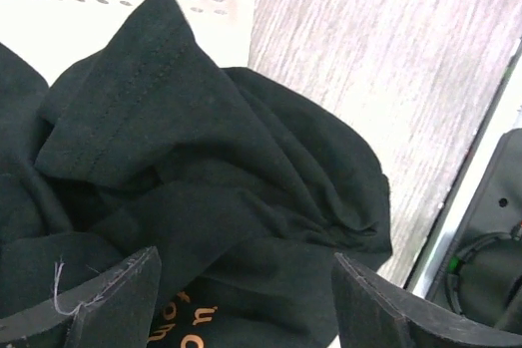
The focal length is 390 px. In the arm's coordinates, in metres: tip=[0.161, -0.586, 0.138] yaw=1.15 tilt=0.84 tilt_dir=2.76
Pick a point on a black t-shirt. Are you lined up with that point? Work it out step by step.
Black t-shirt: at (180, 155)
Spot straight below the gripper: (246, 250)
Error right in the image ~ -0.028 m
Error up in the image ~ 0.040 m
Image right, in the arm's axes = (cos(yaw), sin(yaw)) = (cos(1.15), sin(1.15)) = (0.408, 0.913)
Image up, in the arm's axes = (-sin(yaw), cos(yaw)) = (-0.913, 0.408)
Move = error right * image right + error up * image up = -0.028 * (0.408, 0.913) + 0.040 * (-0.913, 0.408) = (-0.048, -0.009) m
Goal = tip + move = (0.161, -0.586) + (-0.048, -0.009) = (0.113, -0.595) m
Distance to move = sqrt((-0.048)**2 + (-0.009)**2) = 0.049 m
Lined up (within 0.02 m)? 0.049 >= 0.02, so no
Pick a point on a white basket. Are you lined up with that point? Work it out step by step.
White basket: at (55, 18)
Spot straight below the gripper: (246, 250)
Error right in the image ~ -0.131 m
Error up in the image ~ 0.139 m
Image right, in the arm's axes = (cos(yaw), sin(yaw)) = (cos(1.15), sin(1.15)) = (0.408, 0.913)
Image up, in the arm's axes = (-sin(yaw), cos(yaw)) = (-0.913, 0.408)
Move = error right * image right + error up * image up = -0.131 * (0.408, 0.913) + 0.139 * (-0.913, 0.408) = (-0.180, -0.063) m
Goal = tip + move = (0.161, -0.586) + (-0.180, -0.063) = (-0.019, -0.649) m
Distance to move = sqrt((-0.180)**2 + (-0.063)**2) = 0.191 m
Lined up (within 0.02 m)? 0.191 >= 0.02, so no
